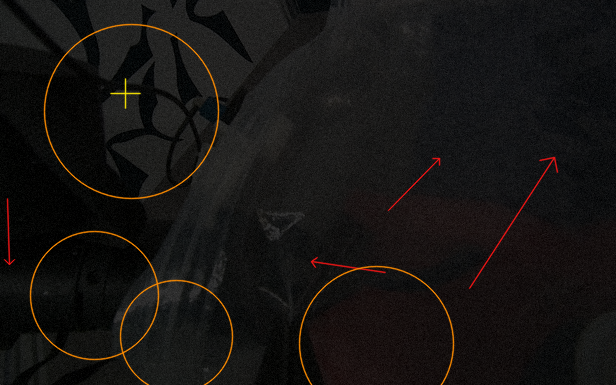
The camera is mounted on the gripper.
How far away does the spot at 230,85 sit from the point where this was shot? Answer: Maybe 54.7 cm.
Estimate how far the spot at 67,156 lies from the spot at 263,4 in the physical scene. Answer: I'd say 58.7 cm.
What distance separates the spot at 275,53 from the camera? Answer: Looks like 52.5 cm.
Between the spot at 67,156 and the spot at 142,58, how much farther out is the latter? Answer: 33.0 cm.
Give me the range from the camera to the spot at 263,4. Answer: Depth: 53.7 cm.
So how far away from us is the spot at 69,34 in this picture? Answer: Looks like 34.6 cm.
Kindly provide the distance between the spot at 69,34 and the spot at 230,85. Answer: It's about 26.9 cm.
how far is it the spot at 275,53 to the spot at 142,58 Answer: Approximately 25.3 cm.
